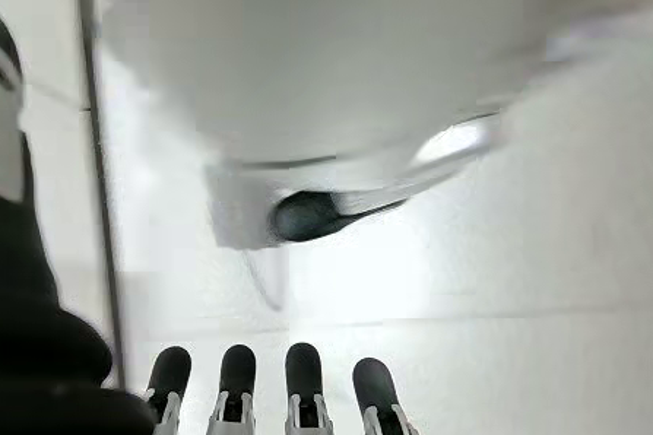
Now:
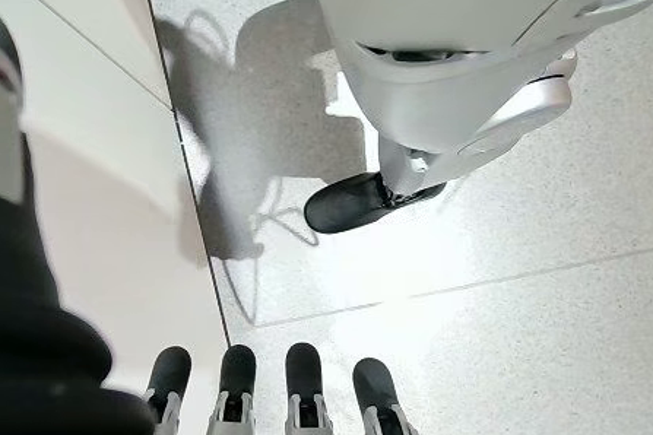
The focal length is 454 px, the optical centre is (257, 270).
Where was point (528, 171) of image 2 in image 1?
[445, 218]
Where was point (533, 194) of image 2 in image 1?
[449, 242]
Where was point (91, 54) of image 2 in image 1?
out of view
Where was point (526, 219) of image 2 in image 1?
[440, 266]
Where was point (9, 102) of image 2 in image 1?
on the gripper
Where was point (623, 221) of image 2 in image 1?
[534, 278]
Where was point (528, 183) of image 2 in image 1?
[444, 230]
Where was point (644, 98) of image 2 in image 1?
[568, 158]
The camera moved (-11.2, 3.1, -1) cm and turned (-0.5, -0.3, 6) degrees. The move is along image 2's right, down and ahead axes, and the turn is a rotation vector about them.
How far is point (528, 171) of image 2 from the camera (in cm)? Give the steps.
Same point in image 1: (445, 218)
Lens distortion: too large to triangulate
Depth by eye ≈ 59.9 cm
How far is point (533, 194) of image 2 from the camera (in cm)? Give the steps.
Same point in image 1: (449, 242)
Lens distortion: too large to triangulate
Depth by eye ≈ 60.0 cm
